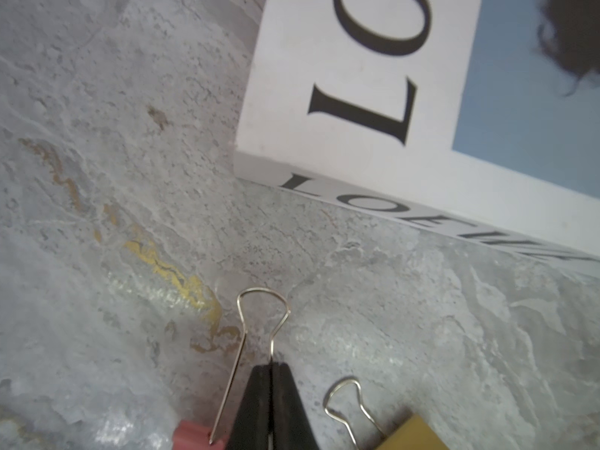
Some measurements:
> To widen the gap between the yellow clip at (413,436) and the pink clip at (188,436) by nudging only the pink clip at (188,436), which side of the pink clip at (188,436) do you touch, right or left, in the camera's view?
right
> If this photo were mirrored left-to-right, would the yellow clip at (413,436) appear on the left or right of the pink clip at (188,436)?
left
